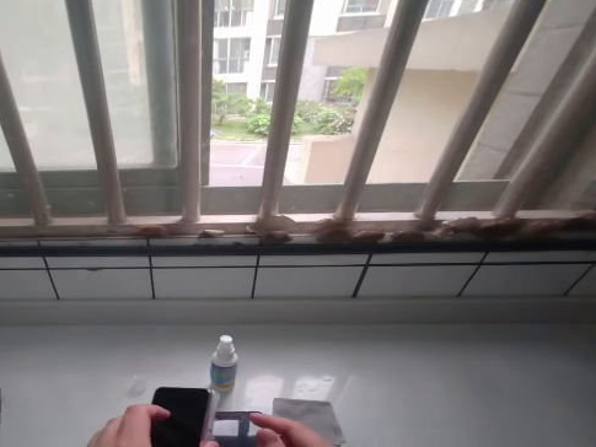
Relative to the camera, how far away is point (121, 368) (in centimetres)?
46.2

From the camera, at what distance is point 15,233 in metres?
0.455

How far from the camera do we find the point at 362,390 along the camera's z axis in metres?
0.506

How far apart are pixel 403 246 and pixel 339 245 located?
0.274 ft

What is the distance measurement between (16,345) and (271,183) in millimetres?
472

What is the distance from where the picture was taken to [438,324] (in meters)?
0.686

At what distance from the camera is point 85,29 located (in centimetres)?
37.4

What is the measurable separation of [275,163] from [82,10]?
27.6 centimetres

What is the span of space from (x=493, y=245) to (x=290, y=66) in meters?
0.407

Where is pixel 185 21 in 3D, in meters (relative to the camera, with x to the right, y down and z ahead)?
(-0.109, -0.252, 0.400)

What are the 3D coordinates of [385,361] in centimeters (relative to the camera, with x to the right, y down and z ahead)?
(11.6, 25.1, 57.1)

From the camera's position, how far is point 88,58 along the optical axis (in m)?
0.386

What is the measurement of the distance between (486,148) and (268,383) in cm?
66.0

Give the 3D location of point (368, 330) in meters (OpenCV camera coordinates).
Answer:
(0.101, 0.216, 0.629)

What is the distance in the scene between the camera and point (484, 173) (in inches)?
33.28

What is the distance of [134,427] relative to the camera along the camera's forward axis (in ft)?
0.914

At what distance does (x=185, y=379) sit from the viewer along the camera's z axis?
0.464 metres
